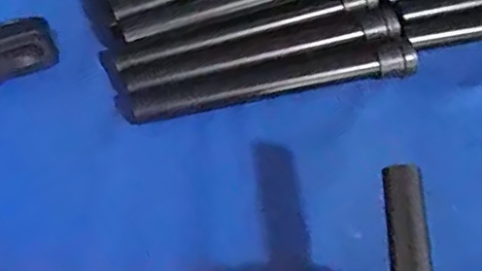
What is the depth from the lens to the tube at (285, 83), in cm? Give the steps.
Edge pixels: (118, 108), (416, 52)
Actual size parallel to the image plane ≈ 26.0 cm
Size in pixels = sqrt((416 - 118)^2 + (108 - 52)^2) = 303 px
Focal length ≈ 580 px
Distance from the camera = focal length * actual size / size in pixels = 580 * 26.0 / 303 = 49.8 cm
